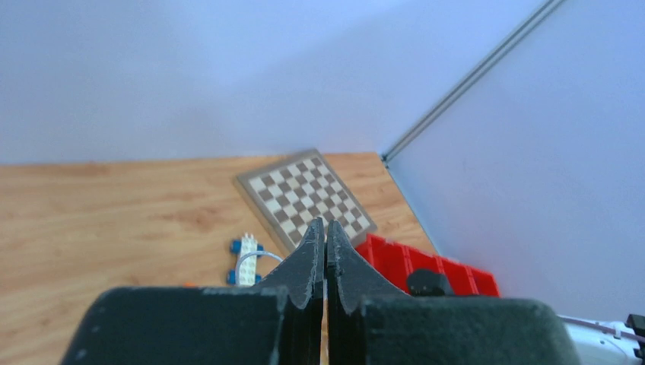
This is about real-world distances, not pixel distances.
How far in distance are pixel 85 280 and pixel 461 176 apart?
973 millimetres

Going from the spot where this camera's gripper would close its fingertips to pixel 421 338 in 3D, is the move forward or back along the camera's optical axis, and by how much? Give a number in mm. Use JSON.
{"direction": "back", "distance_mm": 118}

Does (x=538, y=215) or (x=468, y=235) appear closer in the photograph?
(x=538, y=215)

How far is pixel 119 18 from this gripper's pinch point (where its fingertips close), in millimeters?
439

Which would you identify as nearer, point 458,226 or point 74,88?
point 74,88

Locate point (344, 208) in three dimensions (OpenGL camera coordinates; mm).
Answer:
(43, -61, -871)

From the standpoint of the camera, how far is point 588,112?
790 millimetres

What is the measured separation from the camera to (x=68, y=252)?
50.2cm

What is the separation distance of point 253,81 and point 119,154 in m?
0.289

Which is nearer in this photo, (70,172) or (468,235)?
(70,172)

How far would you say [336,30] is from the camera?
0.596m

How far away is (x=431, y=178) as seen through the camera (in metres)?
1.115

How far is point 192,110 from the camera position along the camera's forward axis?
1.988 feet

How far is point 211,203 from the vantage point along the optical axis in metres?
0.692

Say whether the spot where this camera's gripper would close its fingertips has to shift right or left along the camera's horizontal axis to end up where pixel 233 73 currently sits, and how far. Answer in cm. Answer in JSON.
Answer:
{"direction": "left", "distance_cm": 16.5}

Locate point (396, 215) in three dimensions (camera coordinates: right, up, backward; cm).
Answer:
(21.1, -9.3, -102.3)

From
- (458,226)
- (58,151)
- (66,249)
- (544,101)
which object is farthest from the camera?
(458,226)

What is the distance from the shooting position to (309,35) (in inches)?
22.73

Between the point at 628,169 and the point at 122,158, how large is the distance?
109.3 cm

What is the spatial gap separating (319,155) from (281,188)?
0.657ft

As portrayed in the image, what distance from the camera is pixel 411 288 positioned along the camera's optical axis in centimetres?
58.6

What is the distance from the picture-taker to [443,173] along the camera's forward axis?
3.552 ft

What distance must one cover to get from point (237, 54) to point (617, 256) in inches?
37.67

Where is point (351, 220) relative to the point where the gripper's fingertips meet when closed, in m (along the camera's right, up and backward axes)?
(0.062, -0.073, -0.714)

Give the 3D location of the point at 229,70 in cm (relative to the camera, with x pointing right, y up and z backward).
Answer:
(-17.1, 19.9, -56.5)

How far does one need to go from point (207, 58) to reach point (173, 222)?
30.8 cm

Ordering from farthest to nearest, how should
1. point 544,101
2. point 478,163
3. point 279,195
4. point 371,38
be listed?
point 478,163 > point 544,101 > point 279,195 > point 371,38
